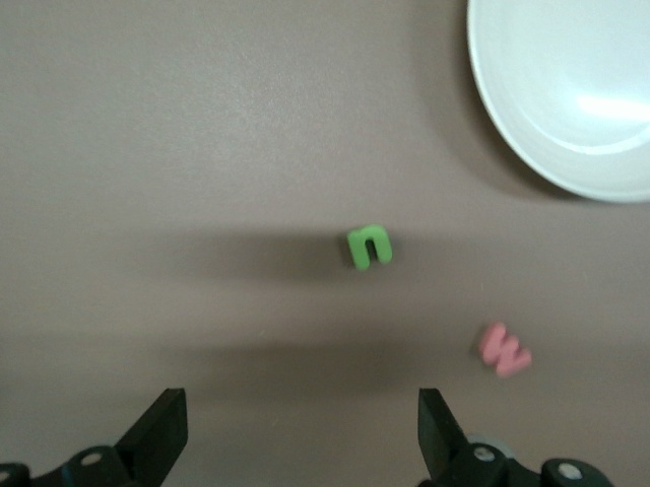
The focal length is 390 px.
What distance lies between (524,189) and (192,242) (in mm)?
207

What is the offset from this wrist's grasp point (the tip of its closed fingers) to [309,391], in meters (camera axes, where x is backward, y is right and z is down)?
(-0.090, -0.002, 0.030)

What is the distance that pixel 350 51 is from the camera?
0.223m

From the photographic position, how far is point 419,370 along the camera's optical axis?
26.0 centimetres

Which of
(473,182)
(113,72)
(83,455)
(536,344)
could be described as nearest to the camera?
(83,455)

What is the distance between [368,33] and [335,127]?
55 millimetres

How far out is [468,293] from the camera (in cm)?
25.4

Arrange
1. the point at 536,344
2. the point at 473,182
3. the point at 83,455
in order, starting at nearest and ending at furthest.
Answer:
1. the point at 83,455
2. the point at 473,182
3. the point at 536,344

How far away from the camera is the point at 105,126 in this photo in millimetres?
216

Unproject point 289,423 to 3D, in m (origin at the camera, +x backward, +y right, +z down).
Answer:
(-0.256, -0.025, 0.115)

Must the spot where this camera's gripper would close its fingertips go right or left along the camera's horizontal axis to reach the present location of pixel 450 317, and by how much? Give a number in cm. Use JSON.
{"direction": "right", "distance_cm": 9.0}

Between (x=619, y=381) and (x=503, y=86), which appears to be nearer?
(x=503, y=86)

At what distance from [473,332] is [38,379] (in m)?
0.273

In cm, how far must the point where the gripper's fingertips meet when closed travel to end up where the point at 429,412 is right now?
5.5

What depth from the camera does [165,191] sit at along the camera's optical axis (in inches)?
8.85

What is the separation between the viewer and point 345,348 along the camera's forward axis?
9.91 inches

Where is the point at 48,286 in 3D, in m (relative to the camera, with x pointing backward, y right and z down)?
(-0.227, -0.163, 0.023)

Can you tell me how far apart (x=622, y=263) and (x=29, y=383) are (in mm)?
384

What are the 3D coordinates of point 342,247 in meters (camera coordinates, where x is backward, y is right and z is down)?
(-0.241, 0.009, -0.001)

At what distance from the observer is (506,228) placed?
0.819ft

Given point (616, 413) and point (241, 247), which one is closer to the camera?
point (241, 247)

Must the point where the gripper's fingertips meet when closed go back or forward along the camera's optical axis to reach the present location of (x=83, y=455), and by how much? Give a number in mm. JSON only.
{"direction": "back", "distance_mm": 61}

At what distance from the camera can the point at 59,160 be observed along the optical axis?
21.6 centimetres

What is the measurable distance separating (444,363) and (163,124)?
228 millimetres

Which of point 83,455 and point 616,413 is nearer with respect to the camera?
point 83,455

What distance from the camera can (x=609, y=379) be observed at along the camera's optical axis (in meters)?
0.276

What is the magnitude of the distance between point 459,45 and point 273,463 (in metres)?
0.287
